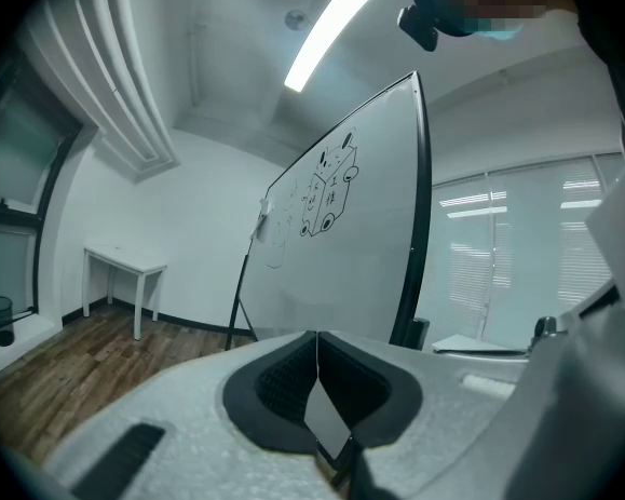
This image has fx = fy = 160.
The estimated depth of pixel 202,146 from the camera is 1.899 metres.
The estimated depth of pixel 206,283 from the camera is 1.960 metres.
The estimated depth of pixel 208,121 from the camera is 1.952 metres.
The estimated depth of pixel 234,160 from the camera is 2.121 metres.
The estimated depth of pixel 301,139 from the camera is 2.666 metres.
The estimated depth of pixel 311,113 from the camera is 2.351 metres.
